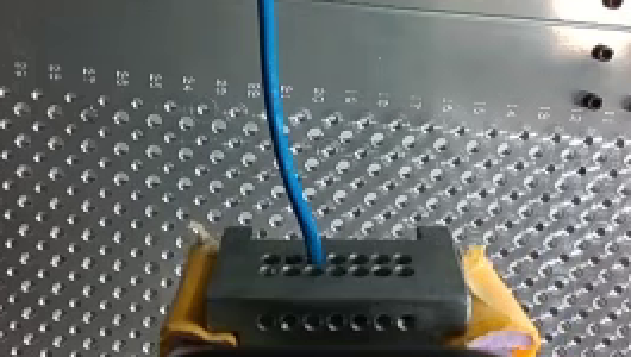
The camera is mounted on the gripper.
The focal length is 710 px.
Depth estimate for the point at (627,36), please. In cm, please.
42.8 cm.
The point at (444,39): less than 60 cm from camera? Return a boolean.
True
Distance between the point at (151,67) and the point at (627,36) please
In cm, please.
28.7 cm.
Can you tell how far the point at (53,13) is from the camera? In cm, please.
42.5 cm.
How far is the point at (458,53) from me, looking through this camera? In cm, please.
43.1 cm.
